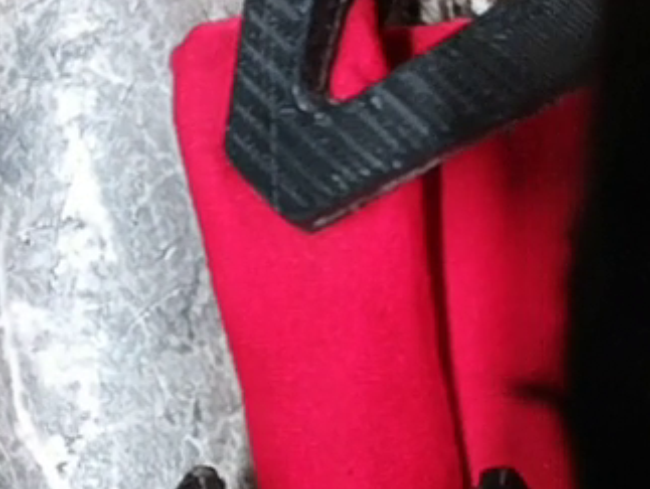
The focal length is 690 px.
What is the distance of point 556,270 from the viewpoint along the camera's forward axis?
99 millimetres

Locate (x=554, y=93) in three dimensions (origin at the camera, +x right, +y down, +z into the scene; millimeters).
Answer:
(21, -14, 61)

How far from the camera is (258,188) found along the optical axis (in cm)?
8.4

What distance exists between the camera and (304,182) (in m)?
0.08

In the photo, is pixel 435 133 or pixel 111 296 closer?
pixel 435 133

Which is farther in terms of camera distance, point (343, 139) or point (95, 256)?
point (95, 256)

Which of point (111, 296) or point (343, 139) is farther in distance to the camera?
point (111, 296)

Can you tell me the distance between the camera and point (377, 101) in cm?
7.1

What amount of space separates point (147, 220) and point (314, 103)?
3.8 centimetres

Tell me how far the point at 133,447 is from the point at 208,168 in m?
0.04

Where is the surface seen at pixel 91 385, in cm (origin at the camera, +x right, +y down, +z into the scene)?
(-3.6, 2.1, 10.1)

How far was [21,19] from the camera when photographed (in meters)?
0.10

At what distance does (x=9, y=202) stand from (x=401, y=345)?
0.211ft

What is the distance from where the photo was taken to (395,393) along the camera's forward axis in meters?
0.09

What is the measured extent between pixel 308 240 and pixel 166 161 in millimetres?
28

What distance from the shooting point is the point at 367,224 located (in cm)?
8.8

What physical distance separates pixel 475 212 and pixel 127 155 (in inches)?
2.06

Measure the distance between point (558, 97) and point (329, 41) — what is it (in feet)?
0.09

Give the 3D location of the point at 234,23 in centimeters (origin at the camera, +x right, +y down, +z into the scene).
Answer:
(-1.2, -3.0, 8.9)

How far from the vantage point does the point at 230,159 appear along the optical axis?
84mm

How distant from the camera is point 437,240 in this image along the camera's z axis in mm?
95
